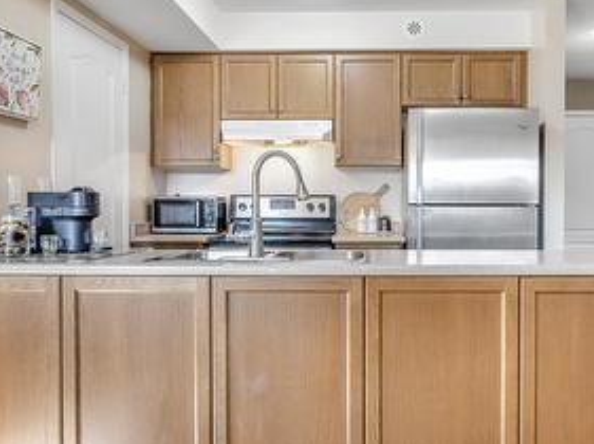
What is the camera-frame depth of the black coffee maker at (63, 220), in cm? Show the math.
Edges: (27, 215), (99, 215)
True span across the line of sight: about 28.8 cm
Span in pixels = 99 - 27 = 72 px
Focal length: about 590 px
Depth = focal length * true span / span in pixels = 590 * 28.8 / 72 = 236.0 cm
